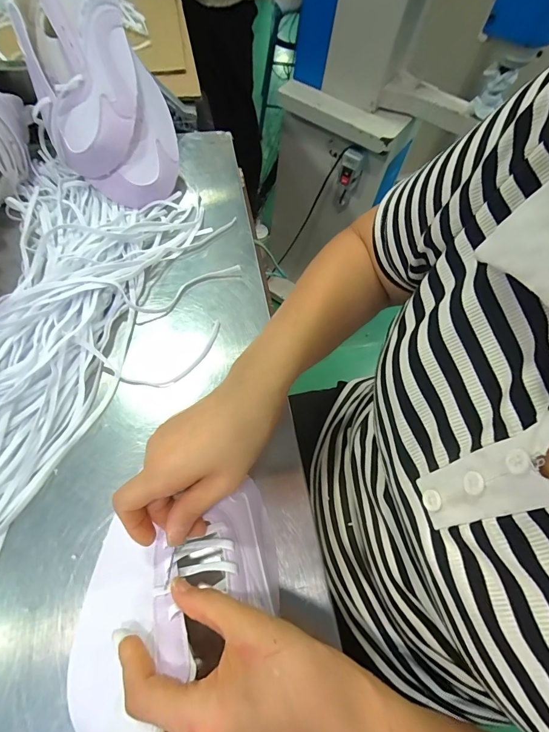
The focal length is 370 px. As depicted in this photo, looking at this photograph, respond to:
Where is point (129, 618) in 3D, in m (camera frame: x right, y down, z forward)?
(-0.099, 0.171, 0.244)

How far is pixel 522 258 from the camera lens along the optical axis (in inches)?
6.88

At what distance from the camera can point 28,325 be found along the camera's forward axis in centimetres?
35.2

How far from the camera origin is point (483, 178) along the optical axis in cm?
21.3

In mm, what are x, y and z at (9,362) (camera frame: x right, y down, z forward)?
(-260, -3, 344)

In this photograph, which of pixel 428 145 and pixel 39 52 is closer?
pixel 39 52

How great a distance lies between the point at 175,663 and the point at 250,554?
8.4 cm

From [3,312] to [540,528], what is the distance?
44.9 cm

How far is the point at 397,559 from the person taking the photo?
28.1 centimetres

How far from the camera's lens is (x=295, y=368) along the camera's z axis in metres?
0.269

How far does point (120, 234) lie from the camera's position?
1.347 ft

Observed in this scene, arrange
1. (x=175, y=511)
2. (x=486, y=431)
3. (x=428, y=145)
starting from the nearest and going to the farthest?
1. (x=486, y=431)
2. (x=175, y=511)
3. (x=428, y=145)

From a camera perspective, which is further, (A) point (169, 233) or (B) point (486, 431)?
(A) point (169, 233)

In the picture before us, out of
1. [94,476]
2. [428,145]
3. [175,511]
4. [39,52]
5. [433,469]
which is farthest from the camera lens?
[428,145]

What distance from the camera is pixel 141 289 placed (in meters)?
0.416

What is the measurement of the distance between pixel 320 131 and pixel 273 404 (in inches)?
32.69

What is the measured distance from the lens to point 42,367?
13.10 inches

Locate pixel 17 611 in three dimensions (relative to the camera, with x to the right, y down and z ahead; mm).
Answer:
(-206, 197, 283)

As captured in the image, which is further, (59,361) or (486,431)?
(59,361)

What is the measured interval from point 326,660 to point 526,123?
0.311 meters

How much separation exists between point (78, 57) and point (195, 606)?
545 mm

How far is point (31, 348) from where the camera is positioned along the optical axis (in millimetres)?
361

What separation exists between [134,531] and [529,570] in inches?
8.70
